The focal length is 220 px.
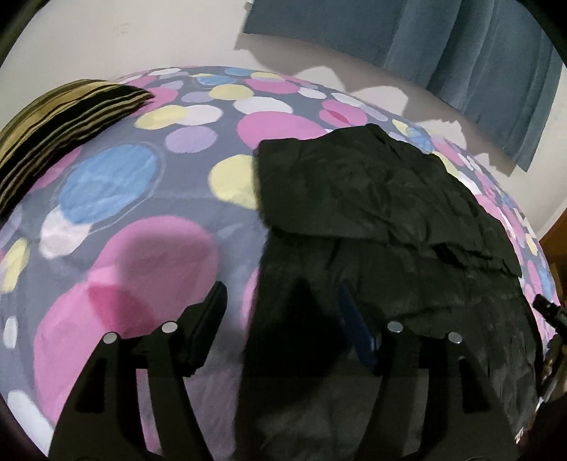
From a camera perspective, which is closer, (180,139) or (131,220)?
(131,220)

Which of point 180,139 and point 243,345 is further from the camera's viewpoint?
point 180,139

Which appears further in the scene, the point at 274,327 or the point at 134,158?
the point at 134,158

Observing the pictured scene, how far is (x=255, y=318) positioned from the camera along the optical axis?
0.130 meters

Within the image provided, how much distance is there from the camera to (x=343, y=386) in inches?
4.11

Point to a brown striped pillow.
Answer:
[60,117]

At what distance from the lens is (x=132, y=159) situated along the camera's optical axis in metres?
0.224

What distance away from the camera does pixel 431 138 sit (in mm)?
537

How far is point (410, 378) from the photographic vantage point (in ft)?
0.148

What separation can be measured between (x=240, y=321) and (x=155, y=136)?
285 millimetres

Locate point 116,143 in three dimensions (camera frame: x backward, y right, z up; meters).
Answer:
(-0.240, -0.252, 0.132)

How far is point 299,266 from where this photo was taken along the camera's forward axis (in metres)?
0.160

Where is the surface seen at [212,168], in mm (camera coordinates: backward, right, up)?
(-237, -82, 72)

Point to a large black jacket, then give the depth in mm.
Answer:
(372,199), 206 mm

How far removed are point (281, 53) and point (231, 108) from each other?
0.452 meters

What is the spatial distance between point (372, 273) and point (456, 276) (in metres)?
0.135

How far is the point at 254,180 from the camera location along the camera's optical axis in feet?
0.781

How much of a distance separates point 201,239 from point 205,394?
122 millimetres

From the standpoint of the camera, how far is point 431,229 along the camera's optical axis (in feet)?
0.643
